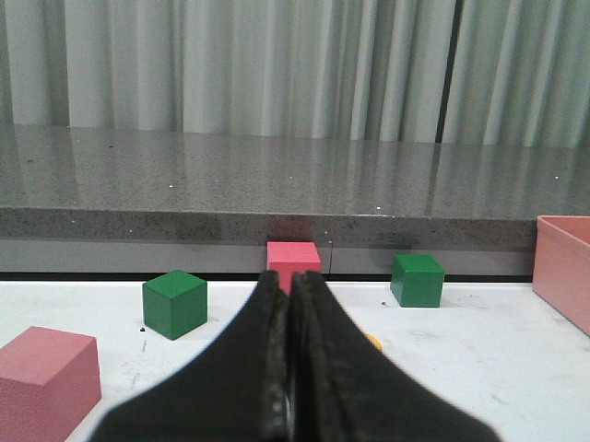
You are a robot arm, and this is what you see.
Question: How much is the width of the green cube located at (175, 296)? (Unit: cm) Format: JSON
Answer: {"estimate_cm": 6.5}

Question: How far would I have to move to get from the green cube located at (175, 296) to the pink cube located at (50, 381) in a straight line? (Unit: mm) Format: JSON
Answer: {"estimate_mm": 148}

